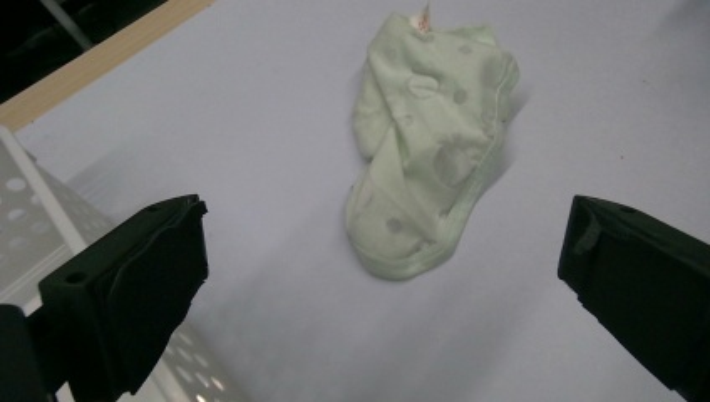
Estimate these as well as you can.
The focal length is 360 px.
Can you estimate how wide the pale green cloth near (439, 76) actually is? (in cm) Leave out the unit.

8.8

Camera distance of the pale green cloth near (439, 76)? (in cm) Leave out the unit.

22.6

